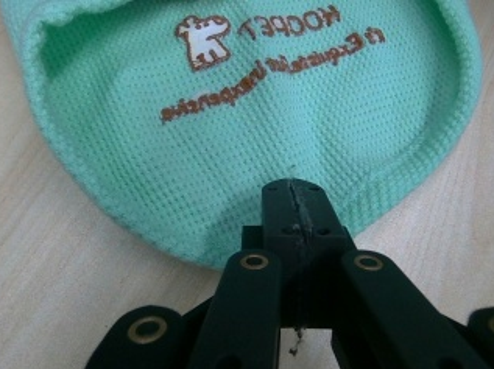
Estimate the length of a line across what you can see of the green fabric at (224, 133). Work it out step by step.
Physical size ≈ 14.0 cm
Edges: (44, 133), (460, 133)
Apparent size = 460 − 44 = 416 px
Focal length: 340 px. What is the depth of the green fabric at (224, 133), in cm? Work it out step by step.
Distance from the camera = focal length × physical size ÷ apparent size = 340 × 14.0 ÷ 416 = 11.4 cm
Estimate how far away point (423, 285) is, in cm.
11.6
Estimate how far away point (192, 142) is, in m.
0.10
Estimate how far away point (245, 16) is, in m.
0.13
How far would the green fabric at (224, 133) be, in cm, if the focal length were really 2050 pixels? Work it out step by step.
Distance from the camera = focal length × physical size ÷ apparent size = 2050 × 14.0 ÷ 416 = 69.0 cm
